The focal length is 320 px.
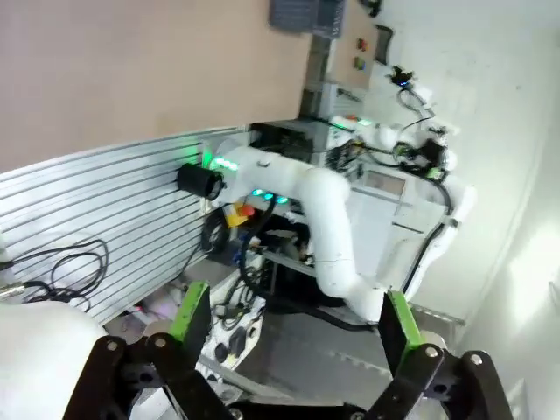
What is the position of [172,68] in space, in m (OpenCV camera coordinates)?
(-0.189, -0.258, 0.499)

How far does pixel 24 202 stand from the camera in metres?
0.435

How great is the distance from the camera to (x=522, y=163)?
6.950ft

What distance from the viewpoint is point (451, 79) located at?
2247 millimetres

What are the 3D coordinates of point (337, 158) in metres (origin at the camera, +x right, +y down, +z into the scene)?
(0.369, -0.358, 1.993)

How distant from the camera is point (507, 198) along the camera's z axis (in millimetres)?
2256

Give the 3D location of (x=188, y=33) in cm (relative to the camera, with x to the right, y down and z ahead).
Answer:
(-16.6, -33.0, 49.7)

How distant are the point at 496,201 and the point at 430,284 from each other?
1.032 meters

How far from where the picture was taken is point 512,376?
56.86 inches

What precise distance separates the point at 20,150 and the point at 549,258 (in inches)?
99.10

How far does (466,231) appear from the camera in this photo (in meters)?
2.515

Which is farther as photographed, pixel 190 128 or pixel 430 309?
pixel 430 309

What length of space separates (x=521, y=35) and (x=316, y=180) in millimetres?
2618

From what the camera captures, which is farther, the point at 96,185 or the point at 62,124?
the point at 96,185

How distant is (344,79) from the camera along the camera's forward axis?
68.54 inches

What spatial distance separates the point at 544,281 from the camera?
1539 millimetres

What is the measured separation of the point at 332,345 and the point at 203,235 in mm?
1928

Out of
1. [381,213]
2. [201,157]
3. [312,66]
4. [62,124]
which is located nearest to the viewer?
[62,124]

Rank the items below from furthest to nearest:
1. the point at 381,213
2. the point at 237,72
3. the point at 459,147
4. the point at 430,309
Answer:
1. the point at 430,309
2. the point at 459,147
3. the point at 381,213
4. the point at 237,72

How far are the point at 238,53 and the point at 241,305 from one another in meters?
0.872

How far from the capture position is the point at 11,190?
0.405 metres

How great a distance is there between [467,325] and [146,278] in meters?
2.956

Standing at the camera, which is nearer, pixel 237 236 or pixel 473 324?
pixel 237 236
